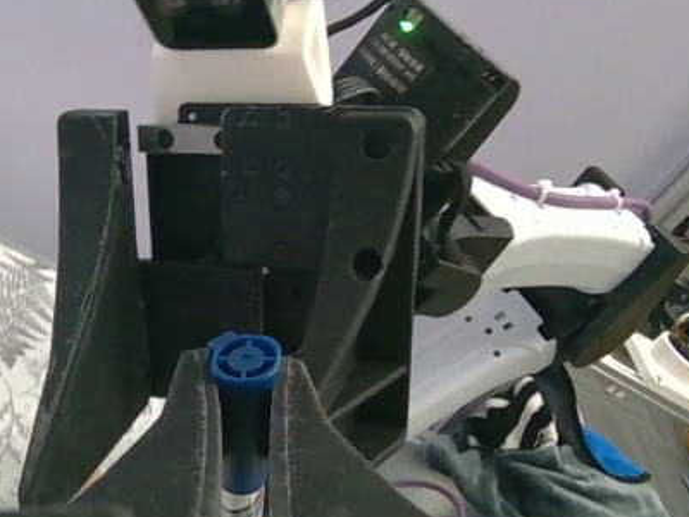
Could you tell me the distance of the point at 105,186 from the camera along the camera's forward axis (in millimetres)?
216

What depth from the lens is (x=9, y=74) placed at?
733mm

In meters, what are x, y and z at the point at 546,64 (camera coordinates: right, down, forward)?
(0.186, -0.181, 0.719)

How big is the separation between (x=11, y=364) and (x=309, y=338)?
0.537m

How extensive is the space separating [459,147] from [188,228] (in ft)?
0.407

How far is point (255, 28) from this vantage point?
21.9cm

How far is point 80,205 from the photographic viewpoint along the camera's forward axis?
0.217 meters

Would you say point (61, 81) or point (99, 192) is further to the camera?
point (61, 81)

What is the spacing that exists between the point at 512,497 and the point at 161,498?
2.728ft

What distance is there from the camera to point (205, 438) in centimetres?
9.6

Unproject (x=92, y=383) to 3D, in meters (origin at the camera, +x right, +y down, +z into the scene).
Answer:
(-0.072, 0.035, 0.202)

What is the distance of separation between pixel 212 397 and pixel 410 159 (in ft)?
0.356

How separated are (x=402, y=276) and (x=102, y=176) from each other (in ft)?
0.308

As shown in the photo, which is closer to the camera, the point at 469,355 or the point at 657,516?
the point at 469,355

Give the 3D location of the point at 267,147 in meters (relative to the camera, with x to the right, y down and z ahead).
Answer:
(-0.024, -0.033, 0.222)

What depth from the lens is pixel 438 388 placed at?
1.827 ft

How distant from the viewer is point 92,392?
20.2 cm

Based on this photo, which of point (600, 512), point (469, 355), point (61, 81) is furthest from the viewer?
point (600, 512)

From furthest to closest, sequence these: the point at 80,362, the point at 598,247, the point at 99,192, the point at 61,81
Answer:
the point at 61,81 > the point at 598,247 > the point at 99,192 > the point at 80,362

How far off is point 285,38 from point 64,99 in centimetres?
59.6

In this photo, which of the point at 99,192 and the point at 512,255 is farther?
the point at 512,255

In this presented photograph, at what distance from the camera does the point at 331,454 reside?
92 mm

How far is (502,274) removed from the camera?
43.5 cm
